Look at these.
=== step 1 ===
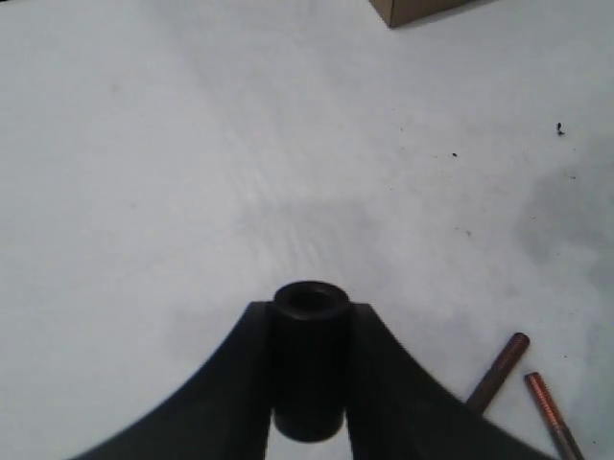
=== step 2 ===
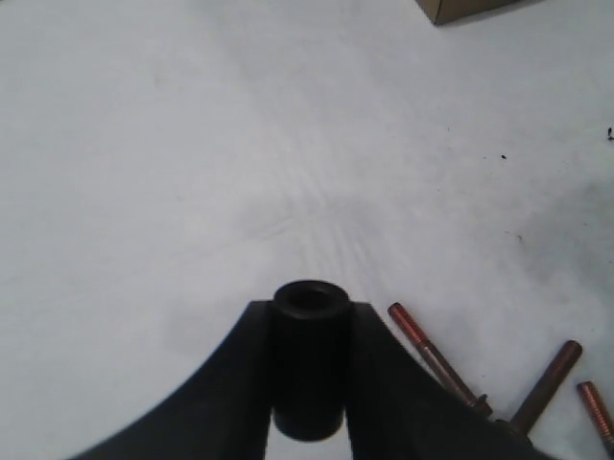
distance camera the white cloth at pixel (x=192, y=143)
34.4cm.
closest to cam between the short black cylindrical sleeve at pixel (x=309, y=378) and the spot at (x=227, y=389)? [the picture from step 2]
The spot at (x=227, y=389).
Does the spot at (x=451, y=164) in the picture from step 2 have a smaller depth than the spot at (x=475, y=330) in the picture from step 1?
Nope.
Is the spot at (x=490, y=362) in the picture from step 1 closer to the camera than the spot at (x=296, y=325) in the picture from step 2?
Nope.
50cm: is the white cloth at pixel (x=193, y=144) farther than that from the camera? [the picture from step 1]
Nope.
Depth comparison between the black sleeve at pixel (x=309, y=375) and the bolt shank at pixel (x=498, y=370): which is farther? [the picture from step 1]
The bolt shank.
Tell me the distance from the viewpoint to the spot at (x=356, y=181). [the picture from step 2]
32.6cm.
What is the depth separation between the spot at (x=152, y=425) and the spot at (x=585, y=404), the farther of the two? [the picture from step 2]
18.8cm.
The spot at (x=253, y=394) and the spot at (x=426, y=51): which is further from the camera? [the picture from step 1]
The spot at (x=426, y=51).
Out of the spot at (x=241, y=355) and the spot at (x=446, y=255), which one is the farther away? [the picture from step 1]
The spot at (x=446, y=255).
